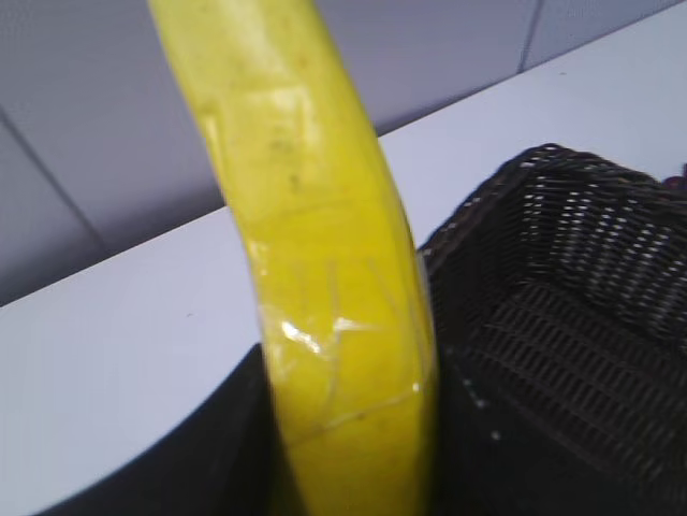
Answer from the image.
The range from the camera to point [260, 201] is 3.4 inches.
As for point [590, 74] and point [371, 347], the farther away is point [590, 74].
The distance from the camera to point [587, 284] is 15.2 inches.
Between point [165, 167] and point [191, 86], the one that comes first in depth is point [191, 86].
